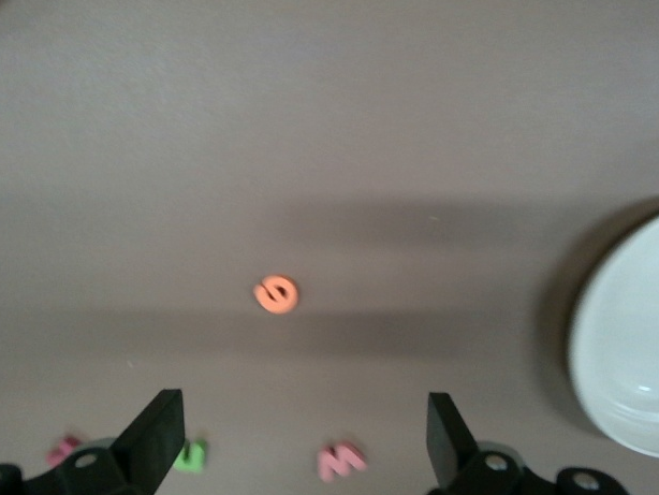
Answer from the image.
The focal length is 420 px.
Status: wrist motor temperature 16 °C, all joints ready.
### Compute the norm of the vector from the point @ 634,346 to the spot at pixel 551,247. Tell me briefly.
Looks like 10.1 cm.

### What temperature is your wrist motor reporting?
16 °C

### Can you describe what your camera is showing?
Two black gripper fingers are spread apart above a plain greyish surface with small orange, pink and green letter-shaped pieces and part of a round white dish at the right edge.

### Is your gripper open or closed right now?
Open

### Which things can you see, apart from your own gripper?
Several colourful foam-like letters and a round white dish

